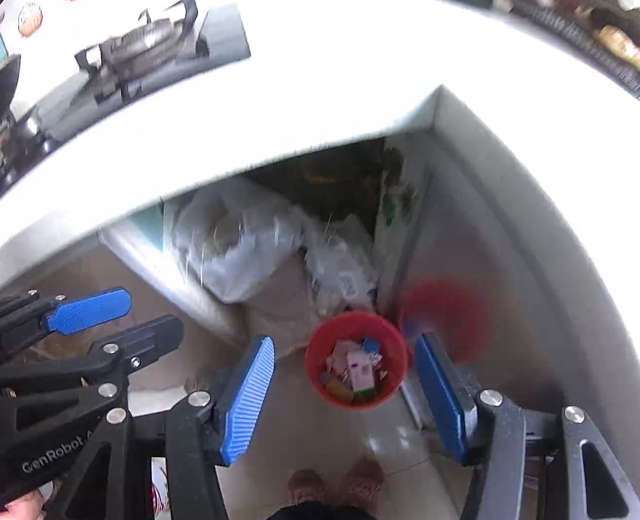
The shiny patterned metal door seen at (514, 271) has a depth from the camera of 6.9 inches.
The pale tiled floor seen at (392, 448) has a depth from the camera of 27.3 inches.
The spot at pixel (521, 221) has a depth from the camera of 5.9 inches.
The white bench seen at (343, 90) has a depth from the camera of 7.0 inches.
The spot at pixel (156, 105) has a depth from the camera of 8.0 inches.
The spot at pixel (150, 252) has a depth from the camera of 13.9 inches.
